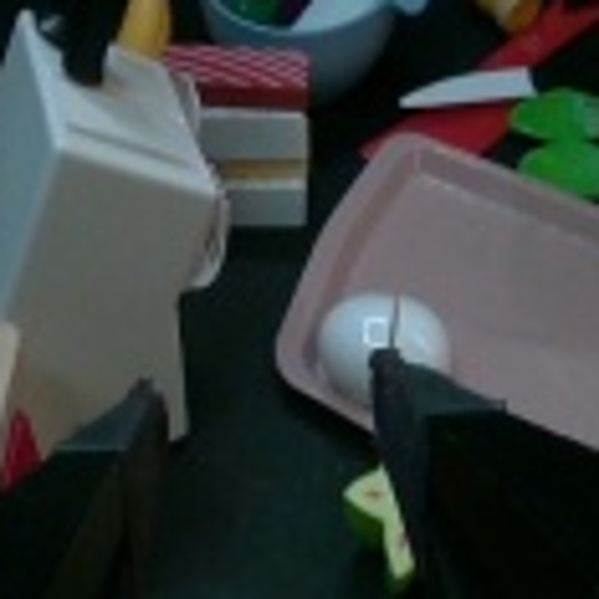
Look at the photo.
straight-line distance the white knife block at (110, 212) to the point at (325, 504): 13.8 cm
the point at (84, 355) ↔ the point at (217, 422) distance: 8.9 cm
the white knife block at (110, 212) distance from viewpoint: 26.4 cm
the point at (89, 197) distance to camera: 25.7 cm
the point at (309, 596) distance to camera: 32.0 cm
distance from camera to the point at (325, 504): 34.2 cm
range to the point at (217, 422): 36.4 cm
